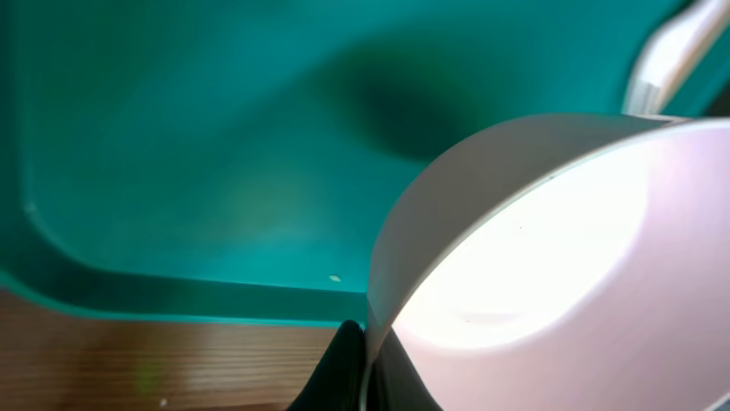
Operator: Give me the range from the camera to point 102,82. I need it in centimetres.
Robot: 12.7
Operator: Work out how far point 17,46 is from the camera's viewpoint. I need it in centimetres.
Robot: 11.6
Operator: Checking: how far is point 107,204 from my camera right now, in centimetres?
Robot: 15.2
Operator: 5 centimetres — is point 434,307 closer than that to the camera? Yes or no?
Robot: no
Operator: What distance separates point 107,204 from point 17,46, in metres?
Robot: 0.062
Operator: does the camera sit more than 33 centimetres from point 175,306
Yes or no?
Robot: no
